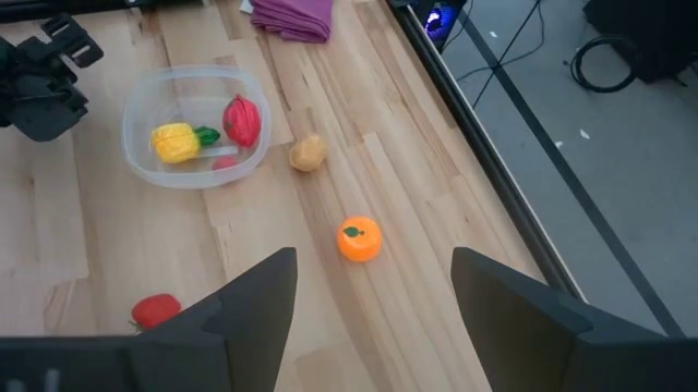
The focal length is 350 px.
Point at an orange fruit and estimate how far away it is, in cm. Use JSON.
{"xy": [360, 239], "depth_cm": 41.0}
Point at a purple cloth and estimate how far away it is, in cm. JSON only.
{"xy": [295, 17], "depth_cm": 55.9}
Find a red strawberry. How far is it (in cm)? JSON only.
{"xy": [156, 308], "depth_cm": 36.6}
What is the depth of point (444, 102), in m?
0.569
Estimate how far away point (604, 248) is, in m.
1.479
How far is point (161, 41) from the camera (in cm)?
53.8
